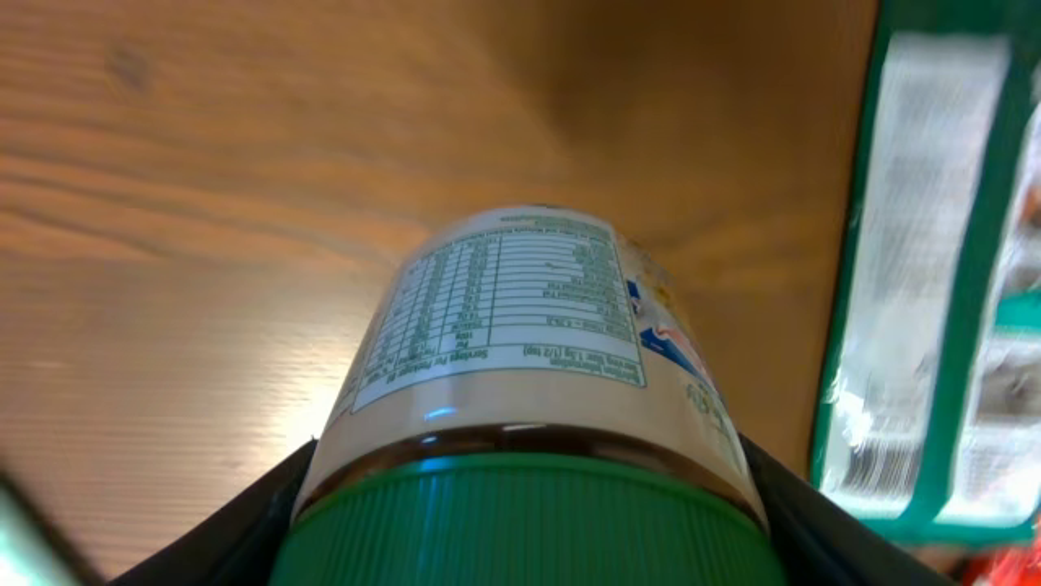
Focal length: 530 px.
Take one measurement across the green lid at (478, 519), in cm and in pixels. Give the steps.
True size ≈ 5.1 cm
Endpoints: (303, 519), (747, 519)
Size in pixels = 747 - 303 = 444 px
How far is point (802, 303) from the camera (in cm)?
27.6
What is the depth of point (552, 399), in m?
0.060
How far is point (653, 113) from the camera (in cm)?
25.1
